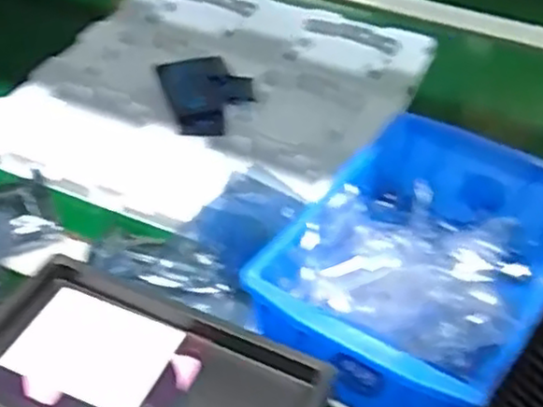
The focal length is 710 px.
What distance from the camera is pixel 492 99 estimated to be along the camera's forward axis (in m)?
0.849

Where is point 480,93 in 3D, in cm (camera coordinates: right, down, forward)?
(23.9, -12.5, 84.8)

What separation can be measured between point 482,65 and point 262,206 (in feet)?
1.610

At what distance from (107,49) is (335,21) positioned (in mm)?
223

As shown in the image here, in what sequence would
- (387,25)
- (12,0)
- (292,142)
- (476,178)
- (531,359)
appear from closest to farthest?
1. (531,359)
2. (476,178)
3. (292,142)
4. (387,25)
5. (12,0)

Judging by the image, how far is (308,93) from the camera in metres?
0.617

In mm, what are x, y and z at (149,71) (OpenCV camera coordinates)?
(-104, -111, 597)

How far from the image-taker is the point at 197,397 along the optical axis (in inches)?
12.50

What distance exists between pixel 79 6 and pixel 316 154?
429 millimetres

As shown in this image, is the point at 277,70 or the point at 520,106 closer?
the point at 277,70

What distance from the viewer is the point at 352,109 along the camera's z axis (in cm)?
58.2

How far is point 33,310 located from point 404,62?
0.415 metres

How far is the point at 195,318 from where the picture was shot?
1.146 feet

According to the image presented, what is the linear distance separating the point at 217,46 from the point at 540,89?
40.2 cm

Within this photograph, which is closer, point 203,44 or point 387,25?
point 203,44

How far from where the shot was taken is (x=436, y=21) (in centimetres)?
71.1

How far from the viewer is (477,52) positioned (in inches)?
32.63

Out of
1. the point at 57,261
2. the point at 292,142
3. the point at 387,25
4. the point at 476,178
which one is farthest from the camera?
the point at 387,25

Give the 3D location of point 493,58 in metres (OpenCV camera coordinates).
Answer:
(0.247, -0.162, 0.831)

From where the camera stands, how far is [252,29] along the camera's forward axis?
68.0cm

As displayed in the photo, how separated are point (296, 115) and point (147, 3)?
0.214 meters

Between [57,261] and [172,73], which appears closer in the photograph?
[57,261]

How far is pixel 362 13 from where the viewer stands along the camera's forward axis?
71.3cm
